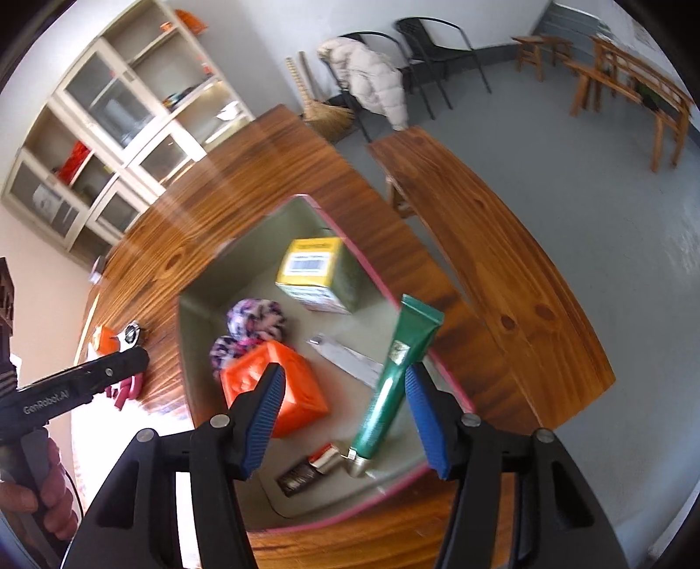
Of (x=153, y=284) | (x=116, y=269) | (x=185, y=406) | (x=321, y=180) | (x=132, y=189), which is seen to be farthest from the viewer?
(x=132, y=189)

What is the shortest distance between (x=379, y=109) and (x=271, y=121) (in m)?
1.212

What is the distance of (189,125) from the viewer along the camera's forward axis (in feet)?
4.011

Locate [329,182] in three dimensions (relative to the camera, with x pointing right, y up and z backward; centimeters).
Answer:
(-2.0, 15.1, -32.7)

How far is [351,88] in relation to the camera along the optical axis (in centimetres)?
128.4

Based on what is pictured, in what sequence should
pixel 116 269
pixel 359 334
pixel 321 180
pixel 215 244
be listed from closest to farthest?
pixel 359 334, pixel 321 180, pixel 215 244, pixel 116 269

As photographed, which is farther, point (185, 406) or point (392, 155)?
point (392, 155)

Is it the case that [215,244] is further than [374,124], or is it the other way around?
[374,124]

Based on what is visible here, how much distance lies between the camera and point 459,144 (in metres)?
1.312

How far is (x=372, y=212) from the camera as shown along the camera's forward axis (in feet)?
0.900

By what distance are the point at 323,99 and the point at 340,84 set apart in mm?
371

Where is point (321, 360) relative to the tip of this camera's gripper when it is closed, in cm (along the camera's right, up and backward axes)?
(-2.0, -1.4, -8.8)

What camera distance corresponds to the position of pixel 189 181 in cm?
58.5

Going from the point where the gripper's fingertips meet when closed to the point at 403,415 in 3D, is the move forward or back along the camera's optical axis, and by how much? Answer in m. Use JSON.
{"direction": "forward", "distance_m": 0.046}

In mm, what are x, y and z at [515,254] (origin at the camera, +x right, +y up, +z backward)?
(368, 95, -488)

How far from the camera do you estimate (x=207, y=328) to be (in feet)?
0.895

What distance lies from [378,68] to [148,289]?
1.656 m

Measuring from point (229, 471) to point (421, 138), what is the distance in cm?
96.2

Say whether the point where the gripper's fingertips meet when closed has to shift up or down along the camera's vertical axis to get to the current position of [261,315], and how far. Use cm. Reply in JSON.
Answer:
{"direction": "up", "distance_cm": 2.2}

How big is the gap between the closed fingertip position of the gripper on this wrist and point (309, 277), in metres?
0.086

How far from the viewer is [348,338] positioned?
0.218 m

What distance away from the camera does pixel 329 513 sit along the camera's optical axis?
12.8 cm

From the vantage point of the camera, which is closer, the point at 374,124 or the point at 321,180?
the point at 321,180

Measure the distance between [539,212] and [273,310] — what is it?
1275 millimetres

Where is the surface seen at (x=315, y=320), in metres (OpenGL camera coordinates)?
(-0.026, -0.019, -0.237)

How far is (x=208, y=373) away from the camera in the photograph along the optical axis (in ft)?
0.751

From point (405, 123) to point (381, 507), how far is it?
1.889 metres
